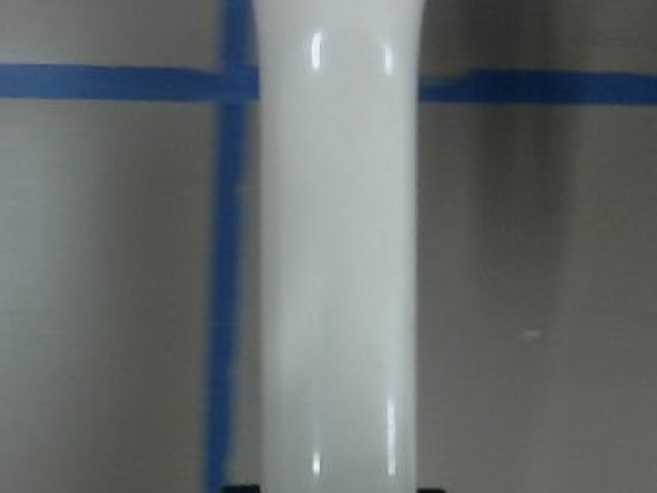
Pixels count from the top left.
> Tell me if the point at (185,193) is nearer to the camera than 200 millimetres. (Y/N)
N
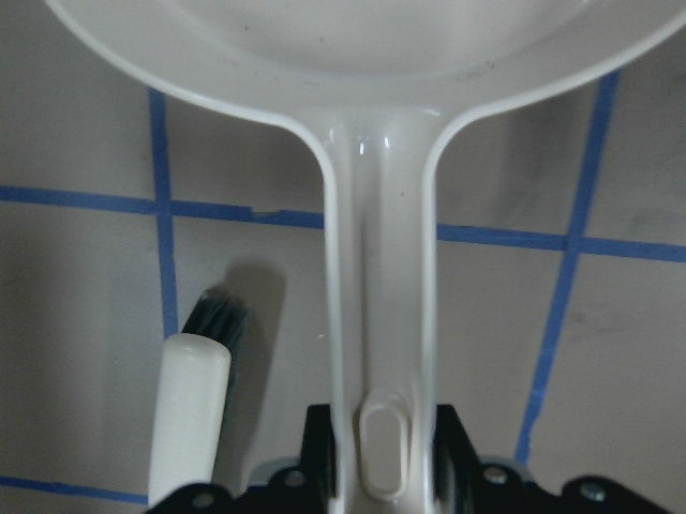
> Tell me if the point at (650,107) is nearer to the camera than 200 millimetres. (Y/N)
N
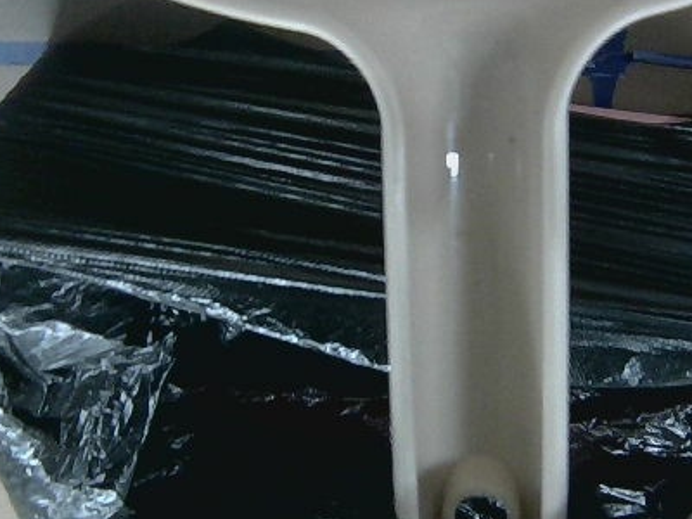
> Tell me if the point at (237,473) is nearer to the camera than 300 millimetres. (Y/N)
N
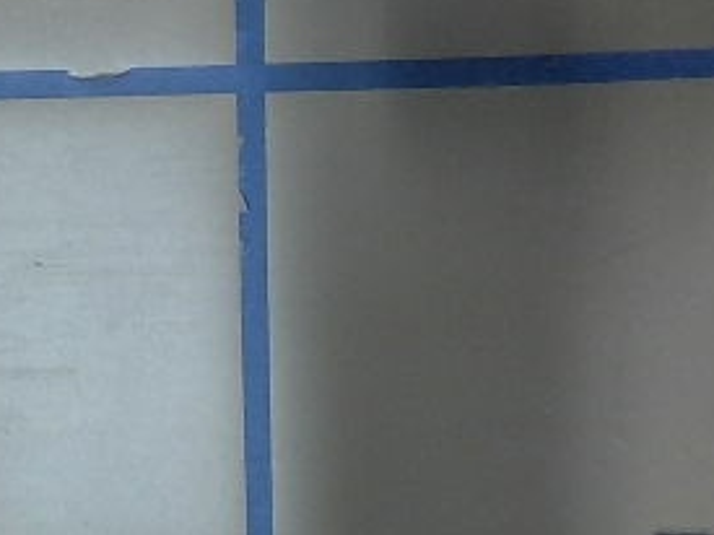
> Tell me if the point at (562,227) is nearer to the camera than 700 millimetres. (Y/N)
Y
